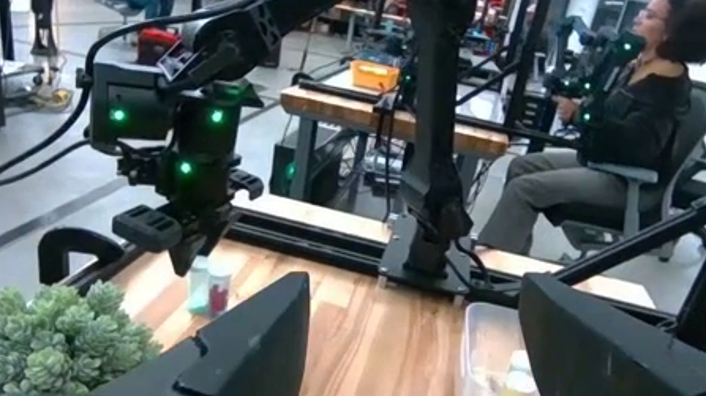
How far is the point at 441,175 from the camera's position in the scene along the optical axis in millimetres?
639

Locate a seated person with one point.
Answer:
(627, 111)

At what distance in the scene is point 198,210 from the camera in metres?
0.483

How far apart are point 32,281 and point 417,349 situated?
1.832 meters

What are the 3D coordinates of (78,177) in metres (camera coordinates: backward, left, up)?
(-2.757, 1.444, 0.107)

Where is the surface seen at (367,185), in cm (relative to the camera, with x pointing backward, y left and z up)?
(-277.4, -8.0, 6.7)

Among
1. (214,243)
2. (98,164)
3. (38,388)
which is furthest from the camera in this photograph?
(98,164)

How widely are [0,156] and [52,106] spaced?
0.930 meters

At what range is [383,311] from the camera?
63.3cm

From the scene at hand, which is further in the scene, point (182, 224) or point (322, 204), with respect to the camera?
point (322, 204)

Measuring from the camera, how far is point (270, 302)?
8.8cm

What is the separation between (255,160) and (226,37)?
289.9 cm

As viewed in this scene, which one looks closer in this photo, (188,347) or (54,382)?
(188,347)

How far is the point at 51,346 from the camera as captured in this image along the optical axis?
317 millimetres

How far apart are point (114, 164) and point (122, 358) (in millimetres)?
2909

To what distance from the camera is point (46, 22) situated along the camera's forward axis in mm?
3719

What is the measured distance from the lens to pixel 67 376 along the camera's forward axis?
1.031 feet

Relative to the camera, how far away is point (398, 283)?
2.248 ft
